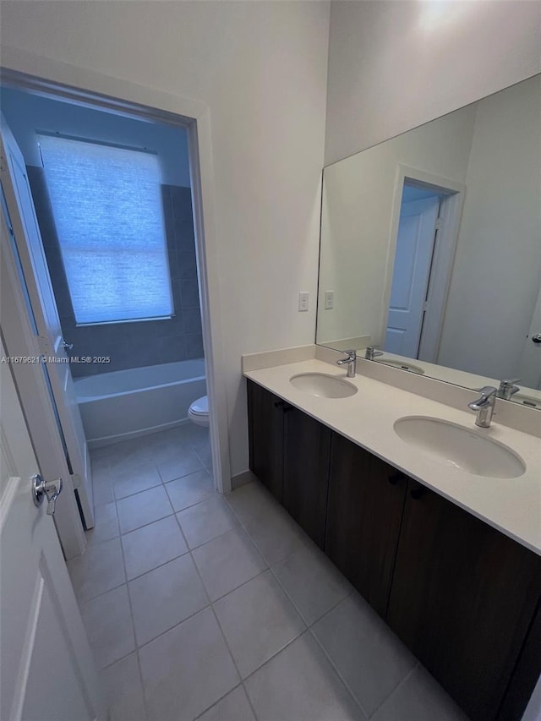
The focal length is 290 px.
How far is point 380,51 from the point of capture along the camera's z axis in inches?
52.7

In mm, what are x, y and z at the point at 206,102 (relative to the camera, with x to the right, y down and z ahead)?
(-287, -1160, 1312)

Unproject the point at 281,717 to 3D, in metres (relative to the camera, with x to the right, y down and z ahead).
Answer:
(0.03, 1.15, 0.94)

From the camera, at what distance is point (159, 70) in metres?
1.19

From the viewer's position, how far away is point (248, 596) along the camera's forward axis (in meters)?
1.29

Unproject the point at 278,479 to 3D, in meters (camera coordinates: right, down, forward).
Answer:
(0.05, 0.68, 1.67)

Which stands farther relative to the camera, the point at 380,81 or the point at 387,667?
the point at 380,81

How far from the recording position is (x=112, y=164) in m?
2.63

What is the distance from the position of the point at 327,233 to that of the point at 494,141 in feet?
2.85

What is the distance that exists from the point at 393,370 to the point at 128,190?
2855mm

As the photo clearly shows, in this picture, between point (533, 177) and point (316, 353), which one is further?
point (316, 353)

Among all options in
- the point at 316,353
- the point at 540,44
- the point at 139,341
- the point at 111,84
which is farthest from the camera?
the point at 139,341

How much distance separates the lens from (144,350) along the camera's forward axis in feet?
10.5

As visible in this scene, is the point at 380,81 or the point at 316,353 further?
the point at 316,353

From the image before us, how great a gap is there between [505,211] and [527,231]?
113mm

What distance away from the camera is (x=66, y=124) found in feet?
7.52

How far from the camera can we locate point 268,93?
1.44 metres

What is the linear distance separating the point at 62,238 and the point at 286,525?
295 cm

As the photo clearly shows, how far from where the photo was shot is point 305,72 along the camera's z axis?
59.7 inches

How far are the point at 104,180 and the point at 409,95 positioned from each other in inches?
100

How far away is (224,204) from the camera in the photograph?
1456 millimetres

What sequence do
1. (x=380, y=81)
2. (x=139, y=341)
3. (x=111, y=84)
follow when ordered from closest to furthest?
(x=111, y=84), (x=380, y=81), (x=139, y=341)

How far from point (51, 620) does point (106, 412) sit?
78.3 inches
